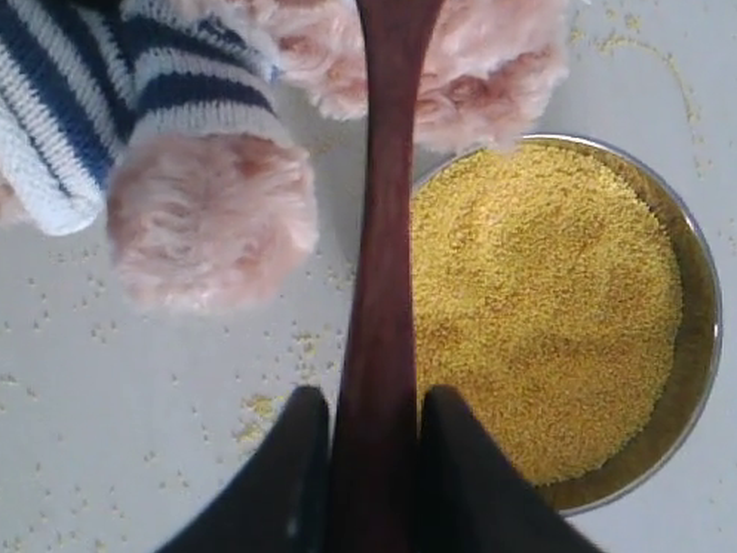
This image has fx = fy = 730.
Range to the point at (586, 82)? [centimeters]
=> about 33.7cm
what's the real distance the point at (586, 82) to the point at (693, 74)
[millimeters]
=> about 55mm
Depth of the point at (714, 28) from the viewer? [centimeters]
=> about 34.8cm
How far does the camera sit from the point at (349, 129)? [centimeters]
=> about 31.6cm
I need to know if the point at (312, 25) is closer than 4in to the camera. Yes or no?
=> no
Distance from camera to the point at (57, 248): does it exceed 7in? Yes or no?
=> yes
